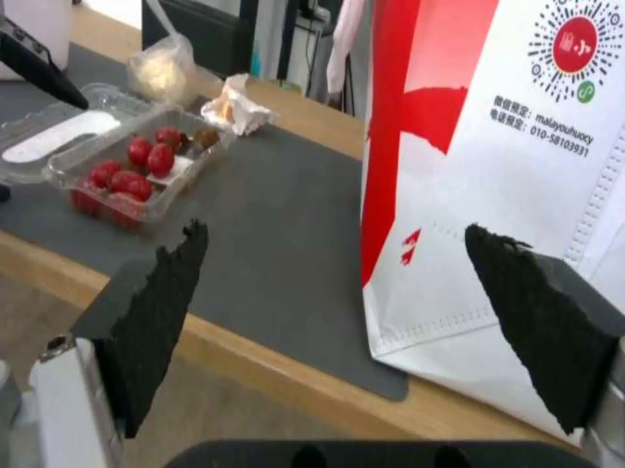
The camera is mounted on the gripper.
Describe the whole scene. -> A gripper with two dark, rough-edged fingers reaches toward a table with a dark grey mat. A large white and red bag stands on the right, and an open clear plastic container of small red fruit sits on the left. A crumpled wrapper and a clear bag lie behind the container.
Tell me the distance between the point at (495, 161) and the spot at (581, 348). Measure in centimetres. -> 13.4 cm
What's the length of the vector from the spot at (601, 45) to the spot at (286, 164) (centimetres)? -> Around 36.2 cm.
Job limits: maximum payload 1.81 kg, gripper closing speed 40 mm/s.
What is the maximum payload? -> 1.81 kg
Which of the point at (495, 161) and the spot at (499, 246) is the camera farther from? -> My answer is the point at (495, 161).
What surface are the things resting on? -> They are on a wooden-edged table with a dark grey mat on it.
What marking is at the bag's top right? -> A round black dotted code with a red centre
